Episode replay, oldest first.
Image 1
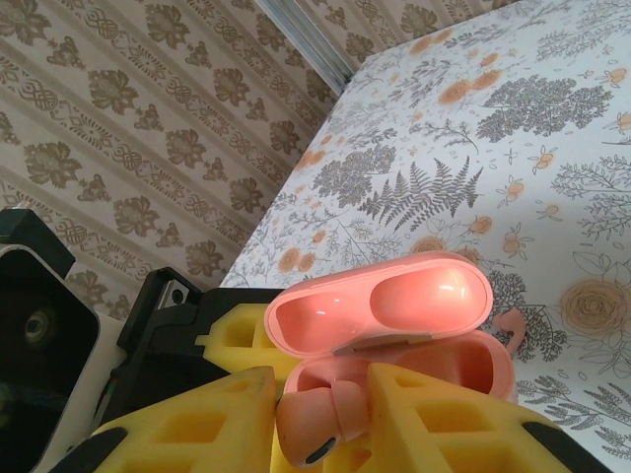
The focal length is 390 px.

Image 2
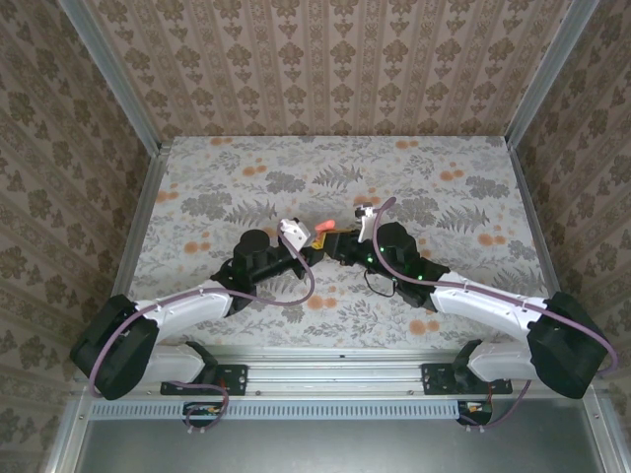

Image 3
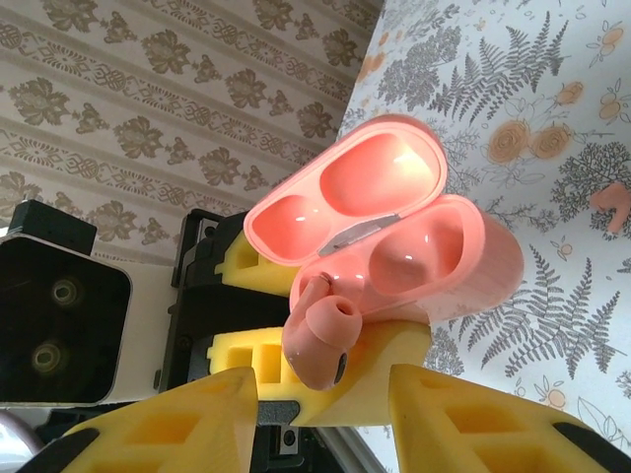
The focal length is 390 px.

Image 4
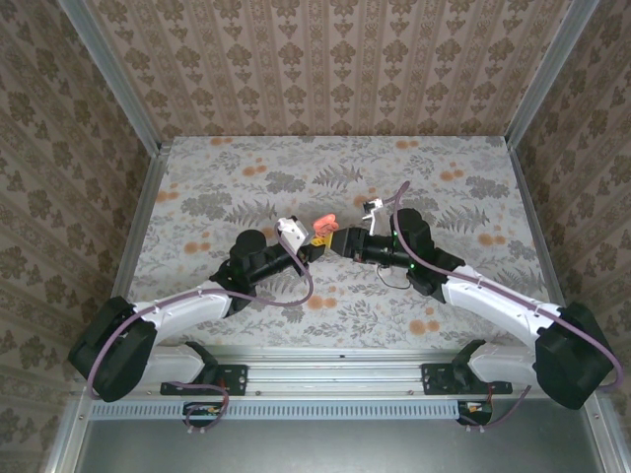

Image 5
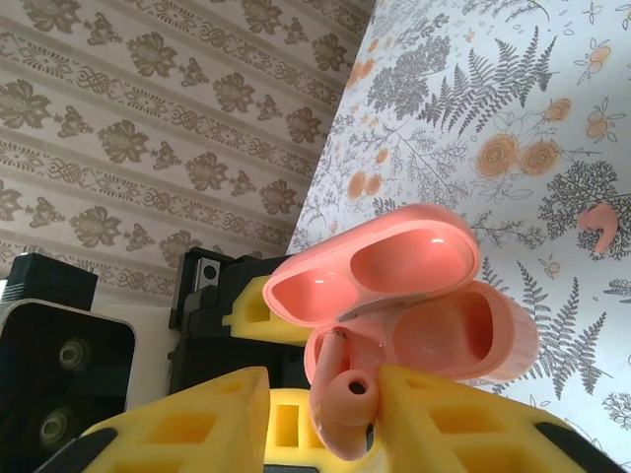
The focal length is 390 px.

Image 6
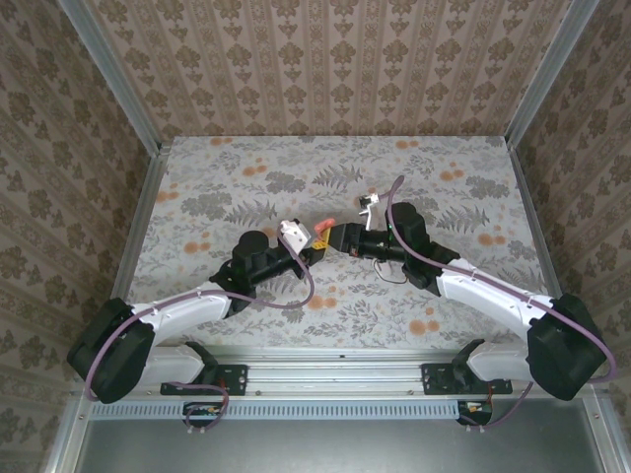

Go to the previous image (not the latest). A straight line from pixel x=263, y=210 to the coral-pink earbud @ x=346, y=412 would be 65 cm long.
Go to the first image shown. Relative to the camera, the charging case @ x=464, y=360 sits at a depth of 10 cm.
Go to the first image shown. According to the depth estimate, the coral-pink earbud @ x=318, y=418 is 9 cm from the camera.
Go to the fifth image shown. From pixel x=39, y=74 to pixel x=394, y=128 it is 50 cm.
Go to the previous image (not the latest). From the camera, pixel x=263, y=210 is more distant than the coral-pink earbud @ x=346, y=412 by 63 cm.
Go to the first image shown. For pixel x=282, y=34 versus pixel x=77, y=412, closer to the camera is pixel x=77, y=412.
